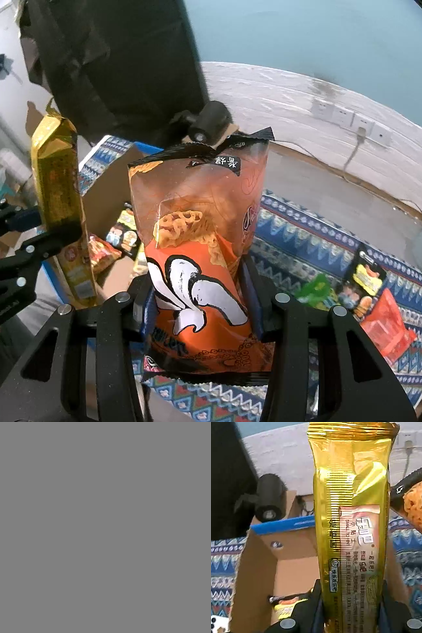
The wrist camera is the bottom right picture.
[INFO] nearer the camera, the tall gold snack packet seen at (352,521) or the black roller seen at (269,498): the tall gold snack packet
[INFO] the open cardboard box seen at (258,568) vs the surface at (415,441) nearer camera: the open cardboard box seen at (258,568)
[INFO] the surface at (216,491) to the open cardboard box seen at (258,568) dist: 45.1 centimeters
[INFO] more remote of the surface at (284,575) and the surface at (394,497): the surface at (284,575)
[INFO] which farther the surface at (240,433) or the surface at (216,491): the surface at (240,433)
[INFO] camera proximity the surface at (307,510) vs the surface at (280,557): the surface at (280,557)
